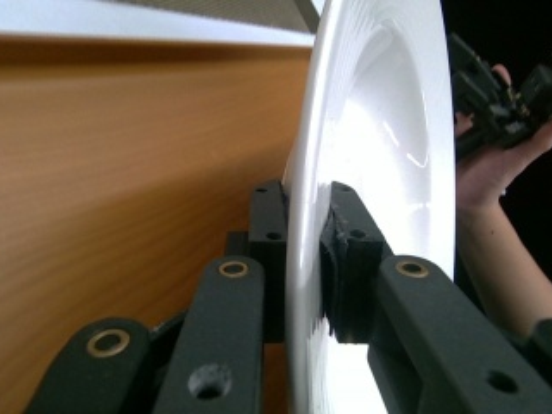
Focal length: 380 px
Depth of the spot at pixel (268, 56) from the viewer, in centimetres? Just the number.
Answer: 25.5
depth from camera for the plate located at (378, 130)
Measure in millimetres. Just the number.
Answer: 179
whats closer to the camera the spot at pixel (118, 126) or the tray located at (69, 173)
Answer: tray located at (69, 173)
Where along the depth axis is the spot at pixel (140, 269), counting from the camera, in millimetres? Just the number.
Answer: 127
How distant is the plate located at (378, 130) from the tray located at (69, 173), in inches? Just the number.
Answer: 5.2
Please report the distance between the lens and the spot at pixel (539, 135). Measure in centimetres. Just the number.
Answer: 38.5
